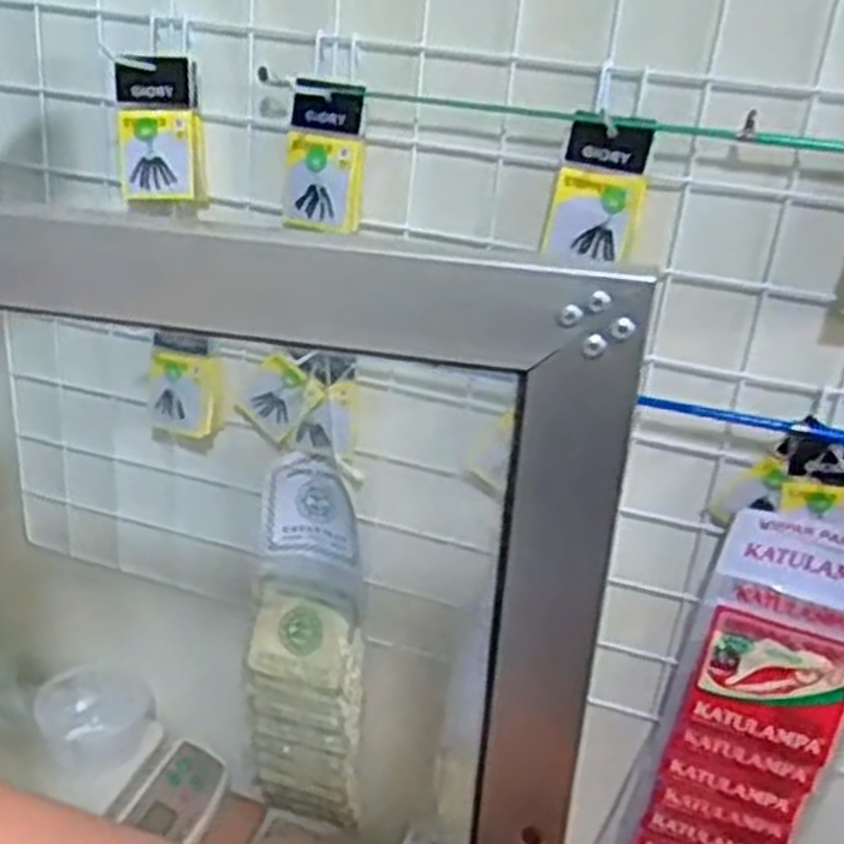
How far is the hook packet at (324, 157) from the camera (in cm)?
68.5
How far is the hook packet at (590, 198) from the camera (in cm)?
63.3
